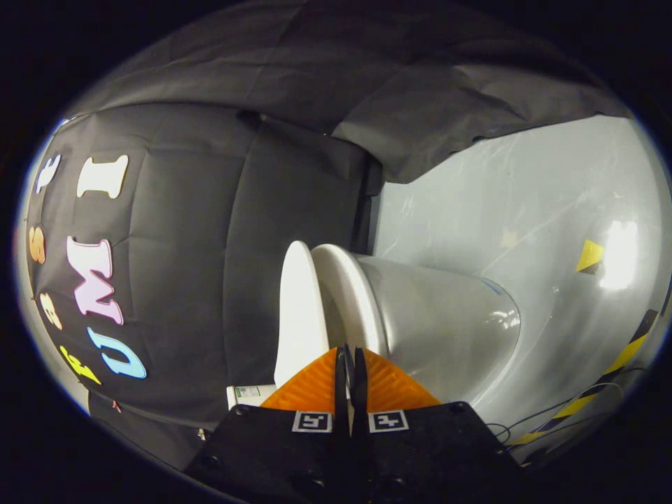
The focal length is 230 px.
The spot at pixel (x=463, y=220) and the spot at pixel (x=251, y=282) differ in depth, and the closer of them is the spot at pixel (x=463, y=220).
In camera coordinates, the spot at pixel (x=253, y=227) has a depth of 25.5 inches.
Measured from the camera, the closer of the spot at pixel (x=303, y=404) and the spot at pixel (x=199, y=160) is the spot at pixel (x=303, y=404).
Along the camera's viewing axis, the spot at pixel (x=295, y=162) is 26.0 inches out.
